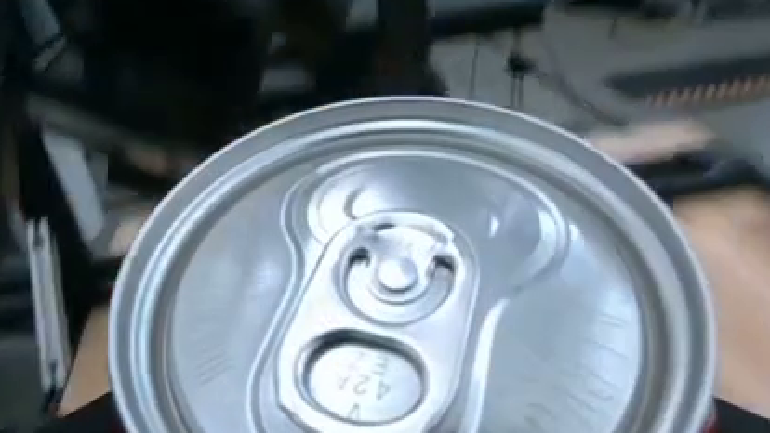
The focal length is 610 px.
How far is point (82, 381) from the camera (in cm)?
53.0
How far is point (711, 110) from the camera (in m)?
2.824
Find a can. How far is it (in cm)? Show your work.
Location: (413, 354)
Opposite edges: (110, 348), (715, 345)
Span in pixels = √((715 − 110)² + (348 − 345)²) = 605 px
Physical span ≈ 6.0 cm
Distance from the camera = focal length × physical span ÷ span in pixels = 610 × 6.0 ÷ 605 = 6.0 cm
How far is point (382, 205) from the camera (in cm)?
6.9
